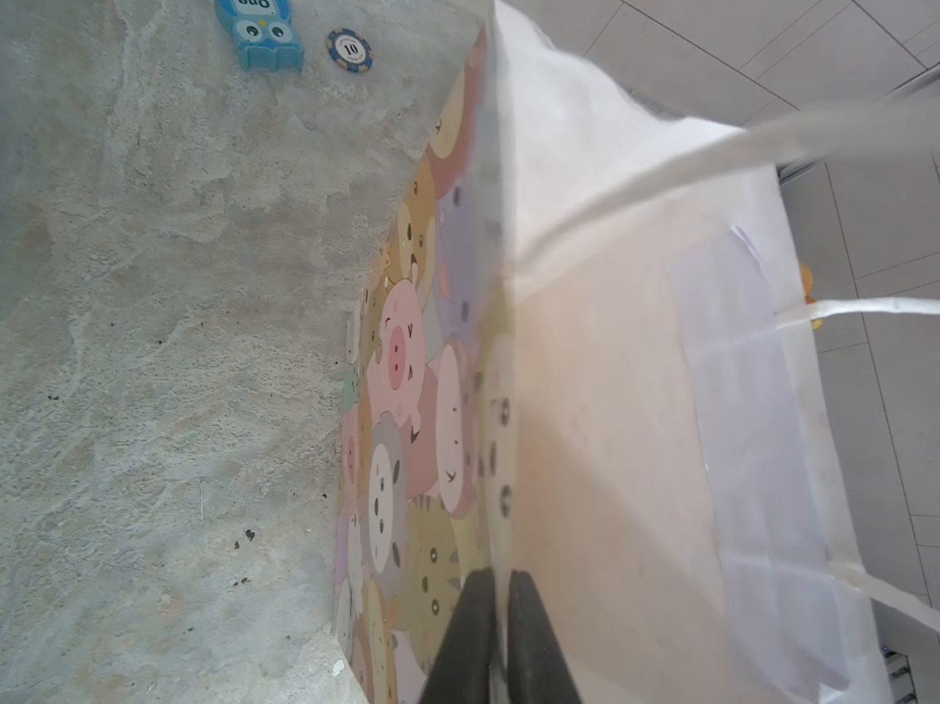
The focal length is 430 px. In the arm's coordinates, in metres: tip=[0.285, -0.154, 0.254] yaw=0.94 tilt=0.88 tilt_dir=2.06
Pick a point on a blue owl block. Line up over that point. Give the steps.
Blue owl block: at (253, 11)
Going straight down, the gripper lands at: (335, 517)
Offset right in the image ≈ -0.098 m
Offset up in the image ≈ 0.352 m
Image right, in the arm's axes = (cos(yaw), sin(yaw)) = (cos(0.94), sin(0.94)) = (0.590, 0.808)
Image up, in the arm's axes = (-sin(yaw), cos(yaw)) = (-0.808, 0.590)
Move = offset right × image right + offset up × image up = -0.098 × (0.590, 0.808) + 0.352 × (-0.808, 0.590) = (-0.342, 0.128) m
Target = tip + move = (0.285, -0.154) + (-0.342, 0.128) = (-0.057, -0.026) m
Length of the move = √((-0.342)² + 0.128²) = 0.365 m
Lined up already (within 0.02 m)? 0.365 ≥ 0.02, so no
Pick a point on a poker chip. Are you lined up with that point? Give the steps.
Poker chip: at (346, 46)
Going straight down, the gripper lands at: (335, 517)
Offset right in the image ≈ -0.028 m (measured parallel to the ground, though from here the point appears right of the landing spot)
Offset up in the image ≈ 0.372 m
Image right, in the arm's axes = (cos(yaw), sin(yaw)) = (cos(0.94), sin(0.94)) = (0.590, 0.808)
Image up, in the arm's axes = (-sin(yaw), cos(yaw)) = (-0.808, 0.590)
Move = offset right × image right + offset up × image up = -0.028 × (0.590, 0.808) + 0.372 × (-0.808, 0.590) = (-0.317, 0.197) m
Target = tip + move = (0.285, -0.154) + (-0.317, 0.197) = (-0.032, 0.043) m
Length of the move = √((-0.317)² + 0.197²) = 0.373 m
Lined up (within 0.02 m)? 0.373 ≥ 0.02, so no
